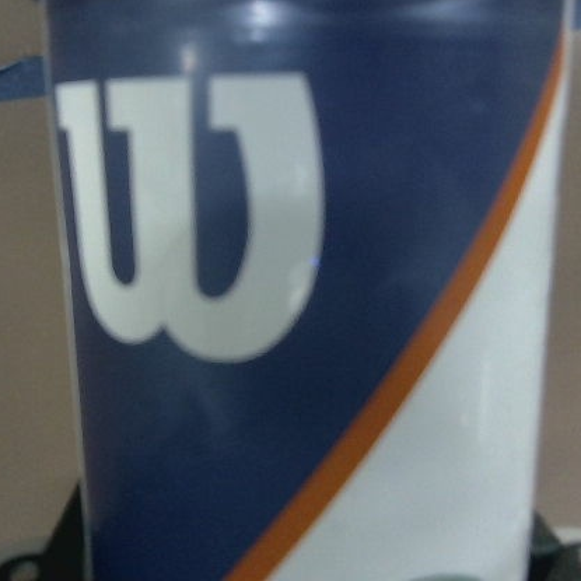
Is it an upward or downward move in the gripper's image to point at the can? Answer: Up.
